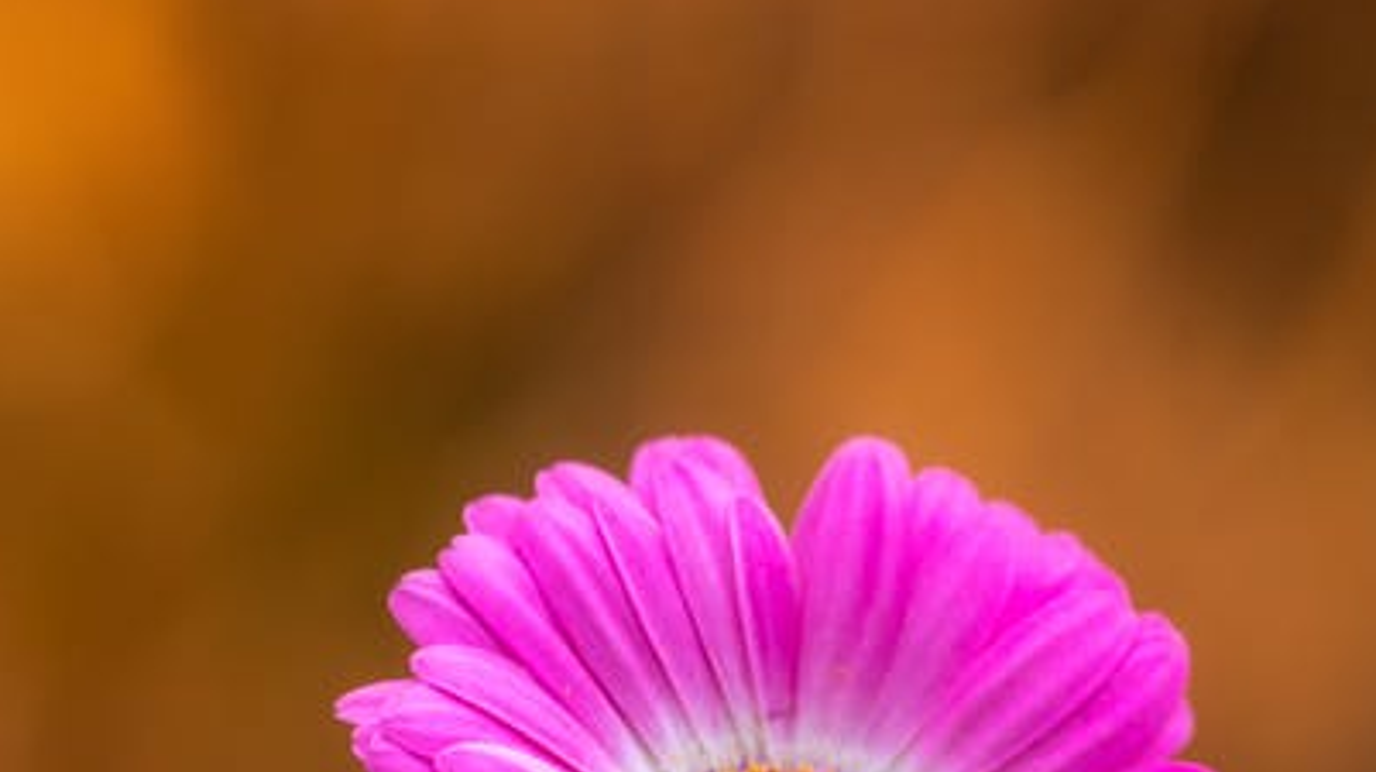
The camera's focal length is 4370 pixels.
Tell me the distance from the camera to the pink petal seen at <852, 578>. It's roughly 0.37 m from the lens.
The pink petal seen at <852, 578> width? Approximately 0.01 m.
